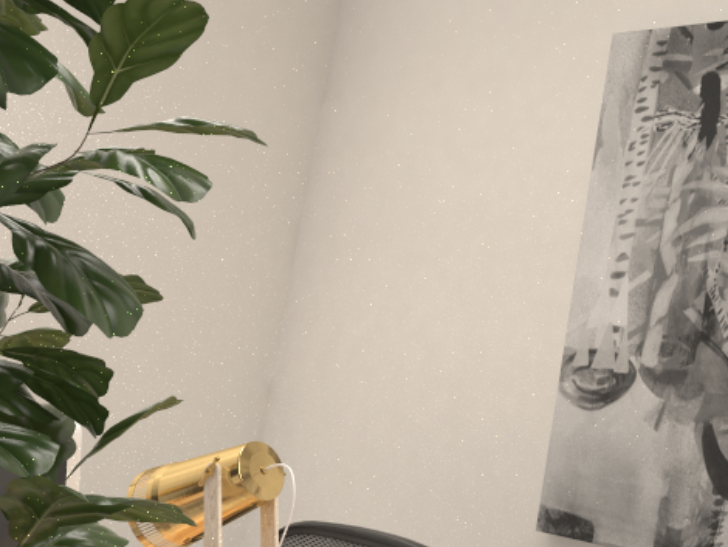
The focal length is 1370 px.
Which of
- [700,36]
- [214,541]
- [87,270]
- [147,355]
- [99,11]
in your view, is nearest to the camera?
[87,270]

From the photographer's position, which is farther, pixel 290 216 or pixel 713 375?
pixel 290 216

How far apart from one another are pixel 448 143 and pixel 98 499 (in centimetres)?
290

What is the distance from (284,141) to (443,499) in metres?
1.18

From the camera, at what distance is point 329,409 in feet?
12.4

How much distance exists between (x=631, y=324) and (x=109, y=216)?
1.39 metres

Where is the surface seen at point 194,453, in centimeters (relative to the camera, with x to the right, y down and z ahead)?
(-47, 50, 381)

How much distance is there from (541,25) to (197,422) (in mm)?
1424

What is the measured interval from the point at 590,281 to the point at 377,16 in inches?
48.2

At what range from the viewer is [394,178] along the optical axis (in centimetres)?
379

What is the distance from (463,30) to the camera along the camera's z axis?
372cm

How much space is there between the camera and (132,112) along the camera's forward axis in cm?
363

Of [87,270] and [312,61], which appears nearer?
[87,270]

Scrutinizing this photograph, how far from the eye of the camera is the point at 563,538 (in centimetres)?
314

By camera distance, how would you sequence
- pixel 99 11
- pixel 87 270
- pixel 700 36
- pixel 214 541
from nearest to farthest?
pixel 87 270
pixel 99 11
pixel 214 541
pixel 700 36

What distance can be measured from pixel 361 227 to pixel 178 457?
2.66 feet

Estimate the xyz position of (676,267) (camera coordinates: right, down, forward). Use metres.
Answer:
(0.68, -0.01, 3.01)

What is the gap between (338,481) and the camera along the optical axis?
3.70 meters

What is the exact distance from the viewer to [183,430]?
378 centimetres

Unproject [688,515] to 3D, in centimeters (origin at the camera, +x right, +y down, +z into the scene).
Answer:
(67, 50, 286)

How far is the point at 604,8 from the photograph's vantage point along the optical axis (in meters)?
3.37

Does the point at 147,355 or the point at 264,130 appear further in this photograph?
the point at 264,130

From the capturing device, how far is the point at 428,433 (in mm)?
3504
